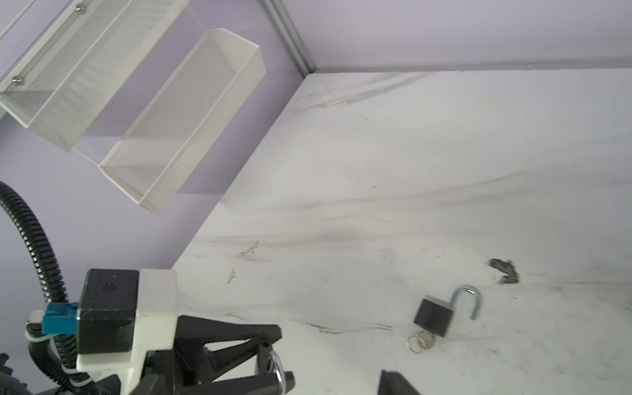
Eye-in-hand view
Q: How far into the scene is the spot at (536, 136), counting from the camera, in millimeters? No need to be exact. Leave out the unit.
A: 429
Q: Relative to the camera, is the spot at (570, 204) farther off than the spot at (454, 163)? Return a boolean.
A: false
Q: Does the gap between the lens and the spot at (383, 51) exceed 450 mm? Return a boolean.
A: true
